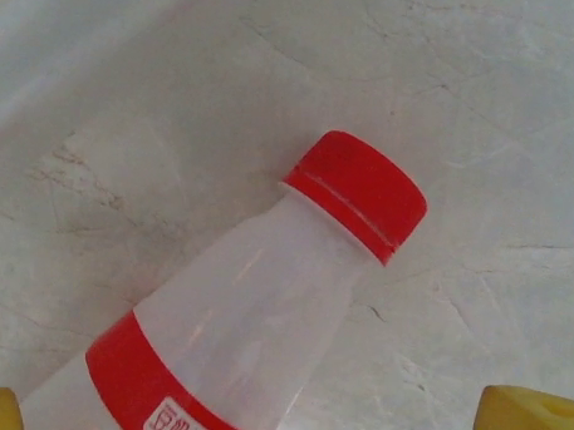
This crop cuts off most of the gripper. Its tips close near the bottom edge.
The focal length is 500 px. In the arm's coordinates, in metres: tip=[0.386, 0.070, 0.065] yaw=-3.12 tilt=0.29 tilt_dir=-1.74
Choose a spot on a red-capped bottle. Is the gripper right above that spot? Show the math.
Red-capped bottle: at (226, 351)
Where the gripper would land: (246, 398)
Gap right in the picture ≈ -0.004 m
Gap up in the picture ≈ 0.008 m
Picture right, in the arm's axes = (cos(yaw), sin(yaw)) = (cos(-3.12), sin(-3.12)) = (-1.000, -0.022)
Picture up, in the arm's axes = (-sin(yaw), cos(yaw)) = (0.022, -1.000)
Move = gap right × picture right + gap up × picture up = -0.004 × (-1.000, -0.022) + 0.008 × (0.022, -1.000) = (0.004, -0.008) m
Goal = tip + move = (0.386, 0.070) + (0.004, -0.008) = (0.390, 0.062) m
Length of the move = √(0.004² + (-0.008)²) = 0.009 m
Lined up (within 0.02 m)? 0.009 < 0.02, so yes
